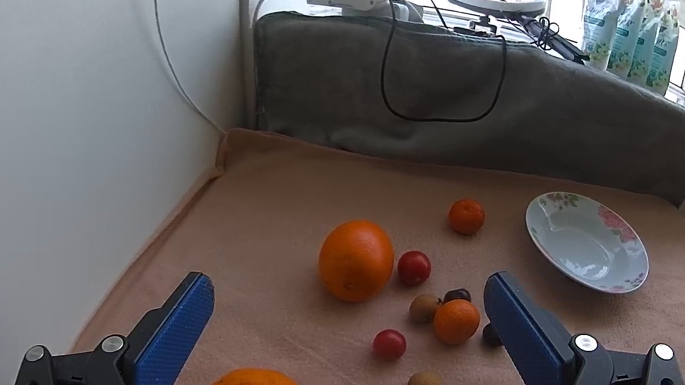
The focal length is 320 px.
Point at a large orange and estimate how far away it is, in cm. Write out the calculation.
Position in the image: (356, 254)
Opposite edges: (356, 220), (356, 301)
Span in the image = 301 - 220 = 81 px
Real span: about 6.8 cm
Depth = focal length * real span / span in the image = 320 * 6.8 / 81 = 26.9 cm
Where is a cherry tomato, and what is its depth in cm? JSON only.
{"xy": [415, 266], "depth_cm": 28.0}
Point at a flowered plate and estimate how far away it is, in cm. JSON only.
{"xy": [585, 238], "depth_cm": 32.9}
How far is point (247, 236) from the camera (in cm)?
32.4
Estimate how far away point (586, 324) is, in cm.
22.8
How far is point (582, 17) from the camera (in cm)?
48.2
